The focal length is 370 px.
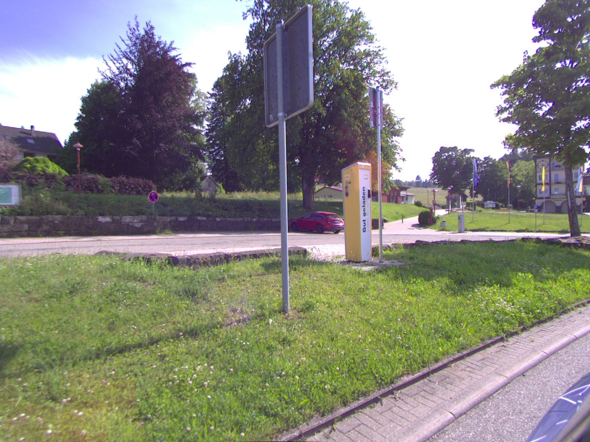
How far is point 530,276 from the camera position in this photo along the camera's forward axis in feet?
23.2

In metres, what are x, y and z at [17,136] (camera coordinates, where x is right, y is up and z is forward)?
(-51.14, 14.97, 64.84)

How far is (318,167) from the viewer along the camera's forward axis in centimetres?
3217

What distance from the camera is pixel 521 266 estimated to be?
26.1 feet

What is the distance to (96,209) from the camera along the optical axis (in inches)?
729

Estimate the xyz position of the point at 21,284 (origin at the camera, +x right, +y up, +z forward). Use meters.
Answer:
(-3.22, -0.72, 4.16)

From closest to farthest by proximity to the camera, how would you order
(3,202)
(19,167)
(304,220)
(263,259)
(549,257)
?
(263,259) < (549,257) < (3,202) < (304,220) < (19,167)

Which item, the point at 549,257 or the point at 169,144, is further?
the point at 169,144

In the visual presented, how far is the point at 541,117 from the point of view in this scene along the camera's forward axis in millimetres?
14075

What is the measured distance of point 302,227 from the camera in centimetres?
2620

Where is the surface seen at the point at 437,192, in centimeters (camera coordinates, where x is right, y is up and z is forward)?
(1405, 274, 3699)

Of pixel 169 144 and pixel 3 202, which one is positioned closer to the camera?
pixel 3 202

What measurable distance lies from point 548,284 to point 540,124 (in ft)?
30.3

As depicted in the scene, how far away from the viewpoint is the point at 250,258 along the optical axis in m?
6.06

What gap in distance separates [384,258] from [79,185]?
24.4m

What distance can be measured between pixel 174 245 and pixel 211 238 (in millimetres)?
4154

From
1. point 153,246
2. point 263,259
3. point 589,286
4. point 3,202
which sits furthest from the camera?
point 3,202

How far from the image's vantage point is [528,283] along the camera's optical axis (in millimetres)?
6536

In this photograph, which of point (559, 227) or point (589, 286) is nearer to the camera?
point (589, 286)

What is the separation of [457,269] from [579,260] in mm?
4560

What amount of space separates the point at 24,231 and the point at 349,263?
1489 centimetres

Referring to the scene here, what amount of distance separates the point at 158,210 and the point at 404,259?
1865 cm

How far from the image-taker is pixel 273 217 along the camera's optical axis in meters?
28.0
